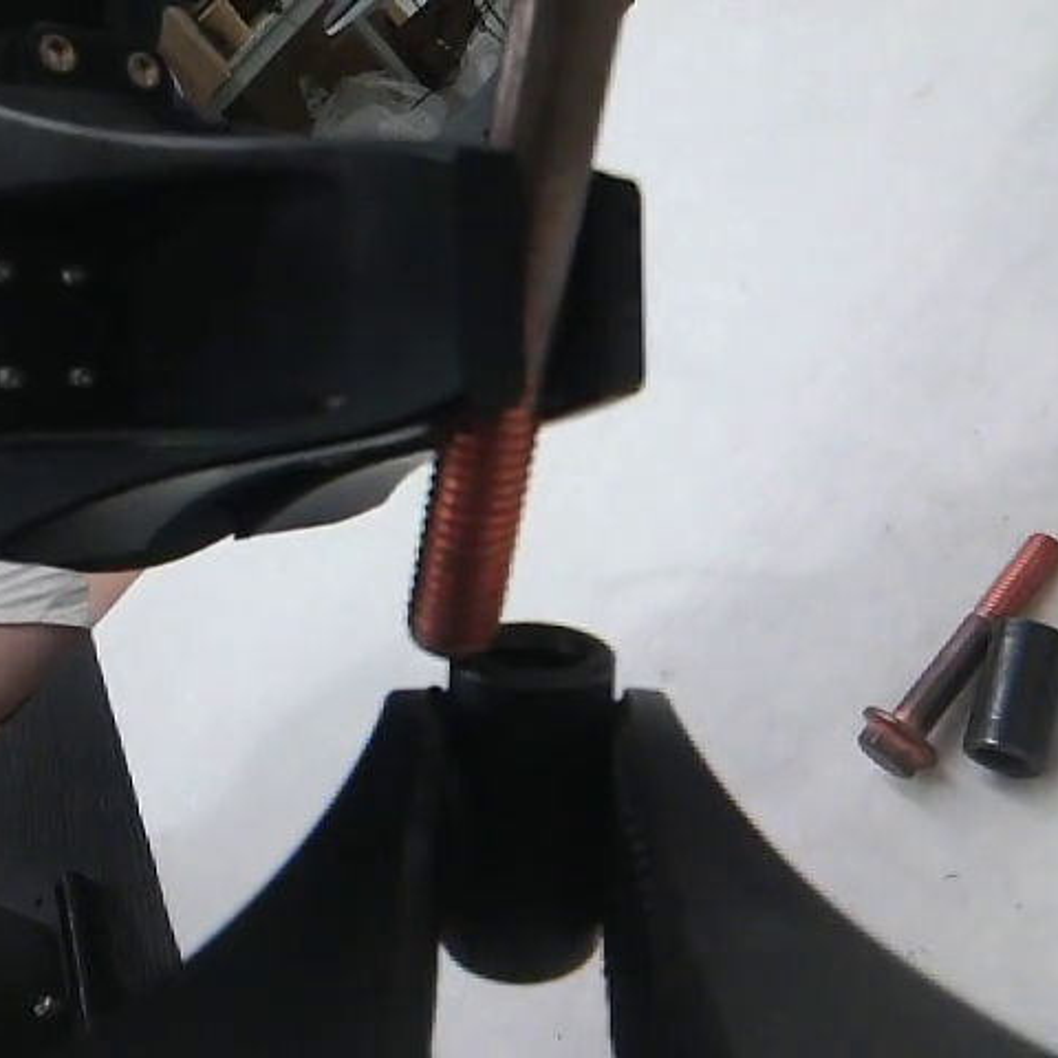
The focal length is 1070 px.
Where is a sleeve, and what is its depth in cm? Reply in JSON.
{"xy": [521, 860], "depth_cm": 10.3}
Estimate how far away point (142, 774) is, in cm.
53.6
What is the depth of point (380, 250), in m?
0.092
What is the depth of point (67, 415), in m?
0.105
